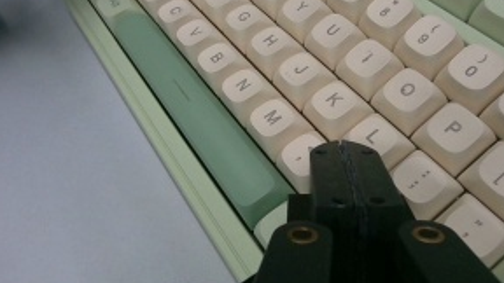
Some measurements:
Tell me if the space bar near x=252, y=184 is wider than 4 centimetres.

no

